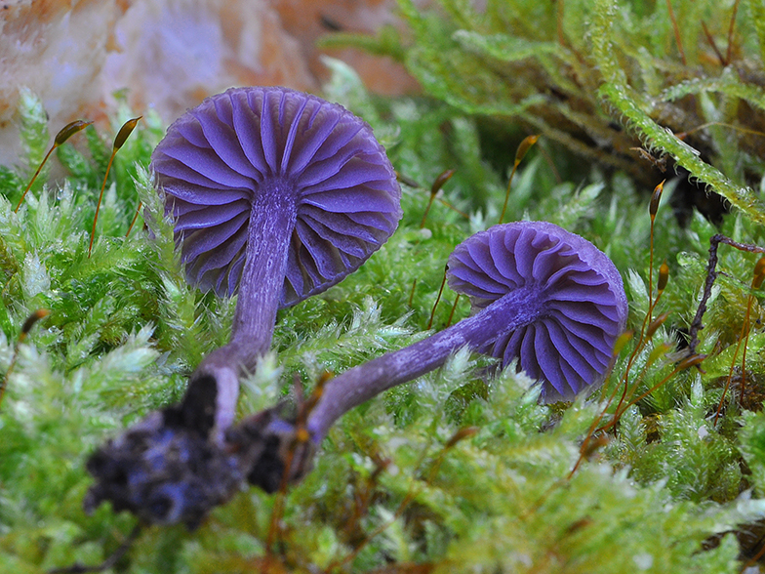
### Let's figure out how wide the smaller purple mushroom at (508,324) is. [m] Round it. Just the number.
0.02

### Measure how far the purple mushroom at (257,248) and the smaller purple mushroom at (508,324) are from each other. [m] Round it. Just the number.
0.03

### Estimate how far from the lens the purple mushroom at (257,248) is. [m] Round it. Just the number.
0.09

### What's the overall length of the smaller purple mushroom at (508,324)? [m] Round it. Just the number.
0.04

